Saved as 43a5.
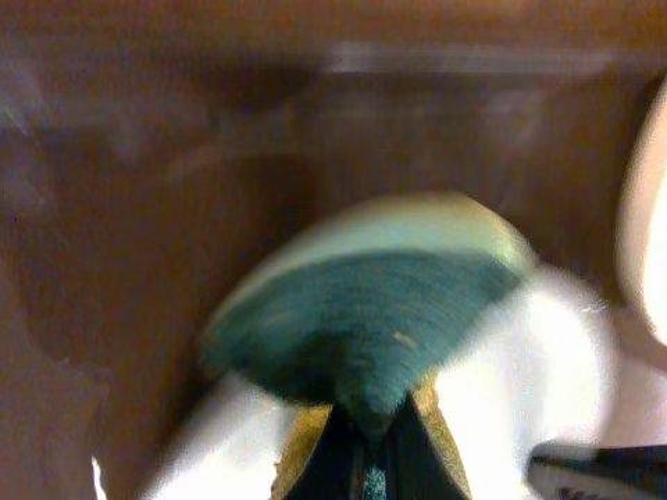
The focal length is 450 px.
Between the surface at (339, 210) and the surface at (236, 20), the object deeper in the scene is the surface at (339, 210).
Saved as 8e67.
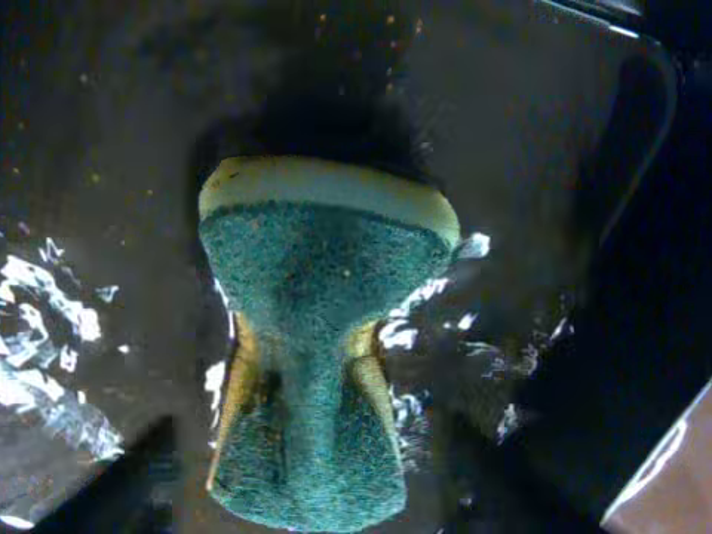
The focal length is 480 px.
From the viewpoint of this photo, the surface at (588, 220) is 12.6cm away.
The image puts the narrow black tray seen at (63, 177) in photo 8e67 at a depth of 11.5cm.
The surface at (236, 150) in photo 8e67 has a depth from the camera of 11.5cm.
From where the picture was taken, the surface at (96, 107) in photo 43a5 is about 10.2cm away.
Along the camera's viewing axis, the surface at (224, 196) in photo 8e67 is 9.2cm out.
